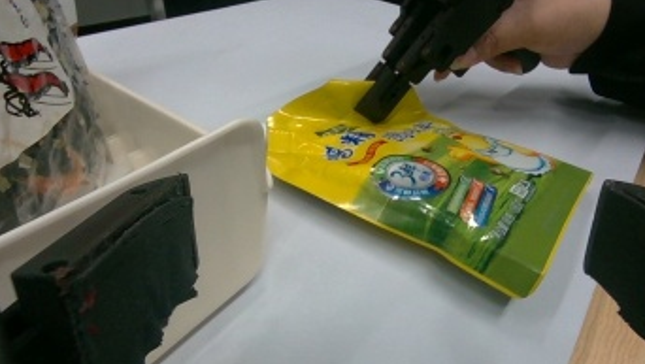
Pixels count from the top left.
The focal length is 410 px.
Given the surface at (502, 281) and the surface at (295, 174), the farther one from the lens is the surface at (295, 174).
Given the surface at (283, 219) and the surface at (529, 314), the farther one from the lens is the surface at (283, 219).
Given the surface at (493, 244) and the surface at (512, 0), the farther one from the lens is the surface at (512, 0).
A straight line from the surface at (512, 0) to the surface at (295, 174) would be 7.0 in long.
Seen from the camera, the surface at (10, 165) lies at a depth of 6.2 in.
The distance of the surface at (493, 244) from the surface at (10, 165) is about 7.8 in.
